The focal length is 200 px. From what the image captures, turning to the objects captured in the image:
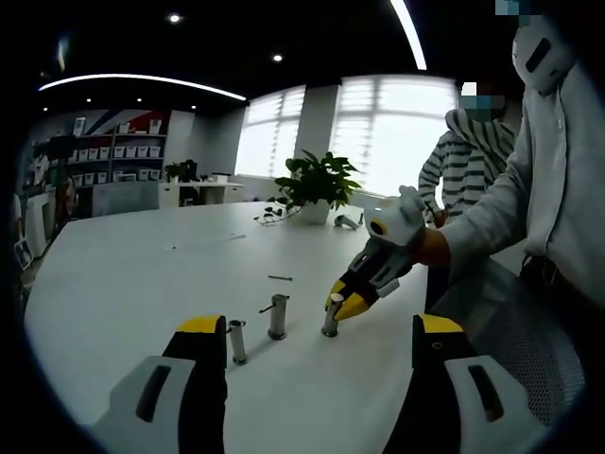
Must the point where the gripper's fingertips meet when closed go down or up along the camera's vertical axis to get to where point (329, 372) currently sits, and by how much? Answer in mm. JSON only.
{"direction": "down", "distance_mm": 112}

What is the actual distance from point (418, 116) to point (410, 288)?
250.5 centimetres

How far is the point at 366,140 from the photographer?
248.6cm

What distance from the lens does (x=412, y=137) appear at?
2132 millimetres

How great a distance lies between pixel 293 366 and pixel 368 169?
8.598 feet

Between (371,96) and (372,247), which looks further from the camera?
(371,96)

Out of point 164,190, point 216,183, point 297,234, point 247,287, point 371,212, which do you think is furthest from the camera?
point 216,183

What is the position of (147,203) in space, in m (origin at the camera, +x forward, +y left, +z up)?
(0.782, 0.910, 0.142)

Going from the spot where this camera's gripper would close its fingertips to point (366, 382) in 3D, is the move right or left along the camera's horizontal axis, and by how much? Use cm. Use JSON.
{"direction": "right", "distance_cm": 5.5}

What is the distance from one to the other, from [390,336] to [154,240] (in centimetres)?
64.7

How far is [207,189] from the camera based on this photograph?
3321 mm

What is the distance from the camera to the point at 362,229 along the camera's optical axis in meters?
1.05

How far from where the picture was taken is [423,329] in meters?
0.09

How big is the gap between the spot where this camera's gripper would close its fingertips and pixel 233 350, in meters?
0.14

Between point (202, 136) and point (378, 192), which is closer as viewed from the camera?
point (378, 192)

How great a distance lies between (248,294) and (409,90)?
2988mm

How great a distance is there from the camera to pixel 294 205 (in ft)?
3.01

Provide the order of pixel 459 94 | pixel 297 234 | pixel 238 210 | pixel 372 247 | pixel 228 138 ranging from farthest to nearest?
pixel 228 138 > pixel 459 94 > pixel 238 210 > pixel 297 234 > pixel 372 247

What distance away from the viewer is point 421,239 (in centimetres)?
25.4

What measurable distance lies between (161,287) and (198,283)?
7.8 cm

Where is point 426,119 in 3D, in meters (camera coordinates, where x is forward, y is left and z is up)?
(1.979, -1.400, 1.410)

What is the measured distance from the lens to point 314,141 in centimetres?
288.0

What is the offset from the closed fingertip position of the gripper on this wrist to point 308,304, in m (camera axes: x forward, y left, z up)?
(0.222, 0.018, -0.072)

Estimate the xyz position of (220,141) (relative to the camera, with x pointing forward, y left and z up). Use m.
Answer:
(4.356, 2.481, 2.292)

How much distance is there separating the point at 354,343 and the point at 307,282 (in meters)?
0.19

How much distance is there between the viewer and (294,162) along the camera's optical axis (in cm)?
93.9
